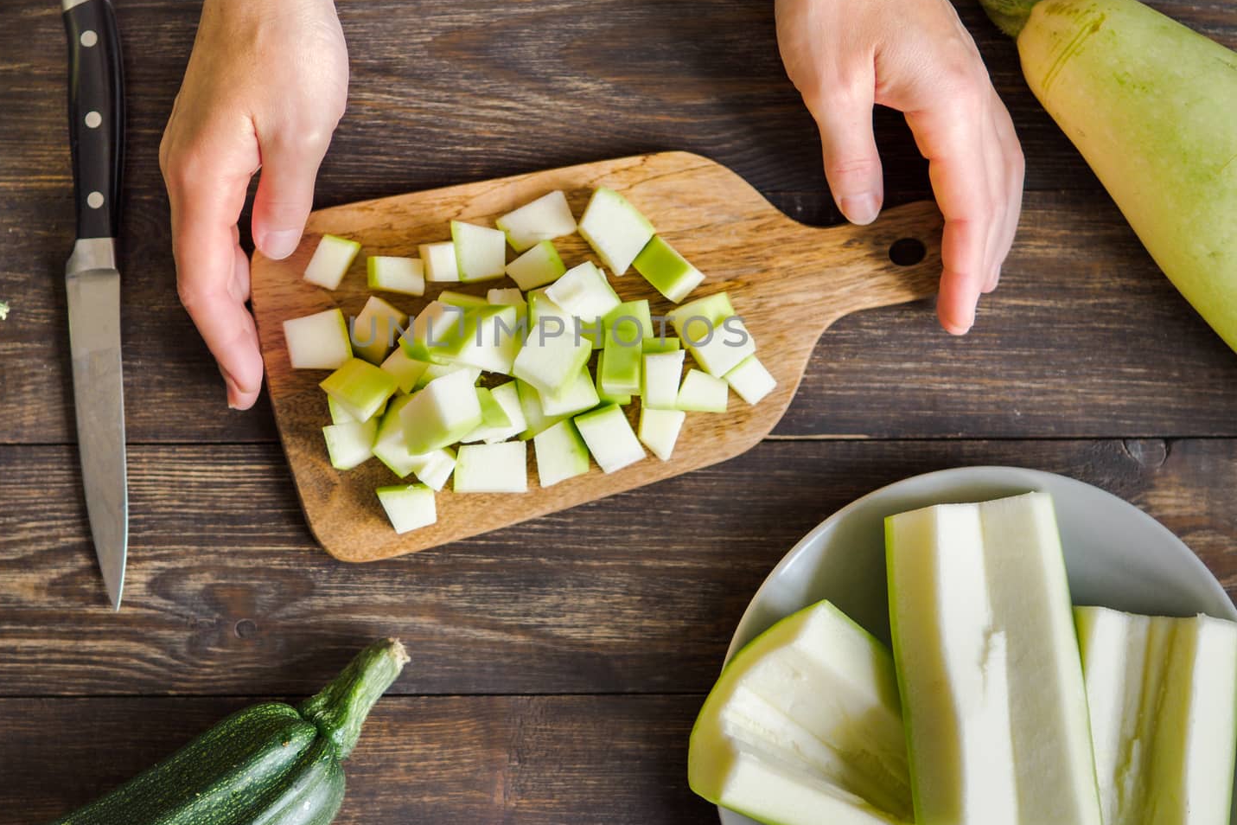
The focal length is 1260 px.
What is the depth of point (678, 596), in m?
0.48
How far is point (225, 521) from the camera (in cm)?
48.0
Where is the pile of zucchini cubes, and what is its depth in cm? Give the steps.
Location: (519, 349)
Opposite edges: (296, 366), (743, 329)
Size in the image = sqrt((743 - 296)^2 + (366 - 329)^2) = 449 px
Actual size: about 16.7 cm
Distance = focal length * actual size / size in the image = 1260 * 16.7 / 449 = 46.9 cm
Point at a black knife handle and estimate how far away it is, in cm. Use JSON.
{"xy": [96, 109], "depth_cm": 47.2}
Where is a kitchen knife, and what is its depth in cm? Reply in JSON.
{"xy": [99, 269], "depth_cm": 47.4}
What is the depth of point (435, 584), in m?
0.48
